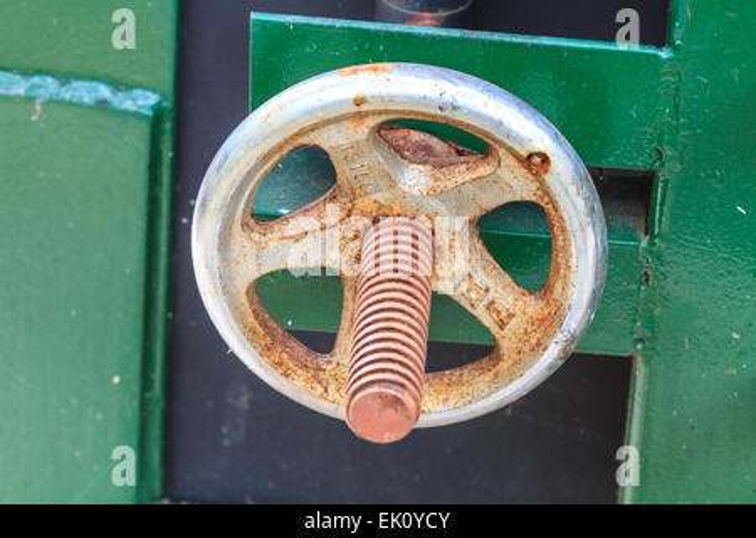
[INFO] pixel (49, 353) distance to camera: 65.3 centimeters
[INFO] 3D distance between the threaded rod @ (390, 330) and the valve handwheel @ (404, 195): 6.0 centimeters
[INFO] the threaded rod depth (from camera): 47.6 centimeters
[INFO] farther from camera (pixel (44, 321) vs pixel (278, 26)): Pixel (44, 321)
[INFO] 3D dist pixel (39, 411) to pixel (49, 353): 3.1 centimeters
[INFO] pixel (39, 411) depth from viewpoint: 66.2 centimeters
